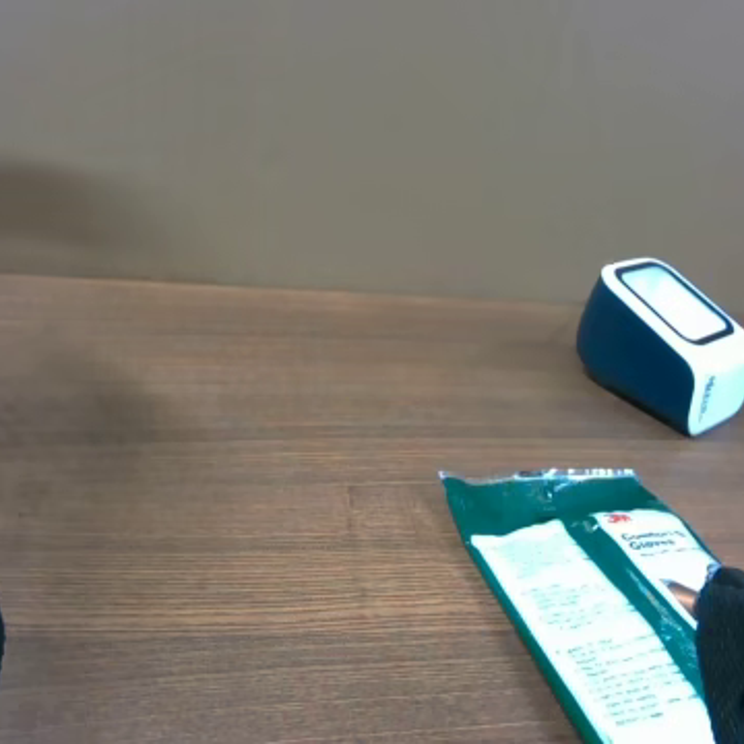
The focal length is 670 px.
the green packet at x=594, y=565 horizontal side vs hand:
right
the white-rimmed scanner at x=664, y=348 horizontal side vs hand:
right
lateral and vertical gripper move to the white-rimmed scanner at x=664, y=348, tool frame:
21.8 cm right and 11.7 cm down
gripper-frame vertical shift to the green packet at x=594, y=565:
15.7 cm down
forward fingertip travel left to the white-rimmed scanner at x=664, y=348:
35.5 cm
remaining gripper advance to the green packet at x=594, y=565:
18.4 cm
